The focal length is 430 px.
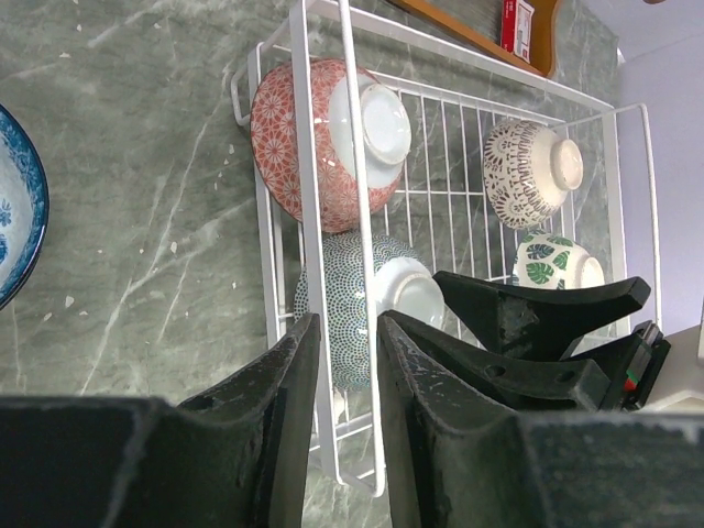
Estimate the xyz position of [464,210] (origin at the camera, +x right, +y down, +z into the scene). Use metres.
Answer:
(0.125, -0.062, 0.472)

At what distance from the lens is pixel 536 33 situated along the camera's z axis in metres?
0.54

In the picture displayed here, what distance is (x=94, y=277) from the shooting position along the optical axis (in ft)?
0.83

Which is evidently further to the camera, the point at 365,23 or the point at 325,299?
the point at 365,23

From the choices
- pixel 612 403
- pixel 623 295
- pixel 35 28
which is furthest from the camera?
pixel 35 28

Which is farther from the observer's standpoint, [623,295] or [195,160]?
[195,160]

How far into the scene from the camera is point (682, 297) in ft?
2.29

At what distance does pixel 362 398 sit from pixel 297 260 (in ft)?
0.44

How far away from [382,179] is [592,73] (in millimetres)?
626

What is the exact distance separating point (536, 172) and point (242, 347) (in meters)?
0.30

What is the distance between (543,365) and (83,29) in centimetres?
31.5

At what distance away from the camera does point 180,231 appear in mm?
286

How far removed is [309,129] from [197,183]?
0.367 ft

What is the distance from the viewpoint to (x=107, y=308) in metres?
0.26

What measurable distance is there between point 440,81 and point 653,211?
0.26 meters

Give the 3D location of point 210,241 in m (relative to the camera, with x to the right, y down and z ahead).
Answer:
(-0.097, -0.018, 0.298)

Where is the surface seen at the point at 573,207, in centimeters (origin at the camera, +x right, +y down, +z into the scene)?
(32.8, -8.8, 63.0)

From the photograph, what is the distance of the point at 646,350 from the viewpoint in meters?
0.19

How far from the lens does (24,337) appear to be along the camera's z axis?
0.763 ft

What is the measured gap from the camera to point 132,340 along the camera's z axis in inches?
10.44

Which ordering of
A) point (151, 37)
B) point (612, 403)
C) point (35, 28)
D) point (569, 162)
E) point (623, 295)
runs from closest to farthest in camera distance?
point (612, 403) → point (623, 295) → point (35, 28) → point (151, 37) → point (569, 162)

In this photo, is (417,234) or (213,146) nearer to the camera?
(213,146)

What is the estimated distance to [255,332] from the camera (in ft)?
1.04
